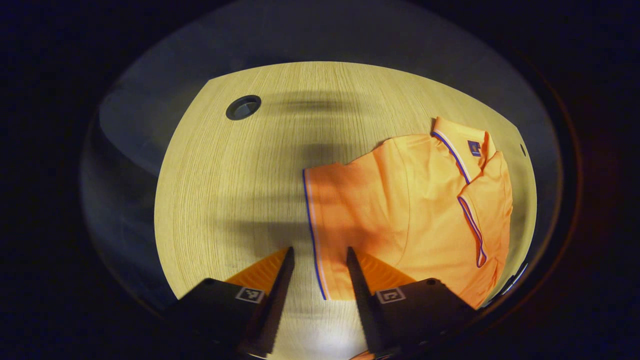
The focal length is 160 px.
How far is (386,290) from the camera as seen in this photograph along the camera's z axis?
63 mm

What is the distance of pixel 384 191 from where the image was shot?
0.527ft

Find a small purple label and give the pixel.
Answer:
(473,148)

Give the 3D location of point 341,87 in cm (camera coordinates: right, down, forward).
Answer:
(3.2, -17.5, 20.6)

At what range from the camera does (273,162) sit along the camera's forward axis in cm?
17.8

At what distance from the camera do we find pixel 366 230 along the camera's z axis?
15.2 cm

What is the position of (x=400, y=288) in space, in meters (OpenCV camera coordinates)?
(0.043, 0.064, 0.061)

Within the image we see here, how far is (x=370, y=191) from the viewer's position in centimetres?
16.2

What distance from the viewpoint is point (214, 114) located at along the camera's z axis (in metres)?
0.202

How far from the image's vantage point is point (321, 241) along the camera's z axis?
15.2cm

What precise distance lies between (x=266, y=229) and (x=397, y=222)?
0.141m

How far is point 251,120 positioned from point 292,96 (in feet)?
0.239

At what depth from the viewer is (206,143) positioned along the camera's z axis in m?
0.188

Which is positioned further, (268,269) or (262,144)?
(262,144)

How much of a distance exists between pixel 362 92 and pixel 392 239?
23.5 cm

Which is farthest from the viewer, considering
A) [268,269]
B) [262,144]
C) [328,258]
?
[262,144]

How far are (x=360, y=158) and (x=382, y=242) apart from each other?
10.6cm

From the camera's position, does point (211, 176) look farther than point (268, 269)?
Yes
